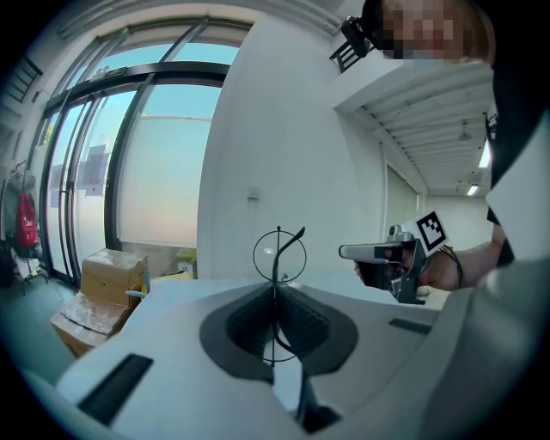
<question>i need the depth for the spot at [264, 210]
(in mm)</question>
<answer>946 mm.</answer>
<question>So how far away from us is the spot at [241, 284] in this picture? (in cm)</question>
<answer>58.6 cm.</answer>
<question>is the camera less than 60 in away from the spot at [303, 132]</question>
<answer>Yes.</answer>
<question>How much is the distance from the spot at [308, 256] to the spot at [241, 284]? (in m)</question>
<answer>0.711 m.</answer>
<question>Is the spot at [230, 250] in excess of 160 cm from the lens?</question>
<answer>No.</answer>
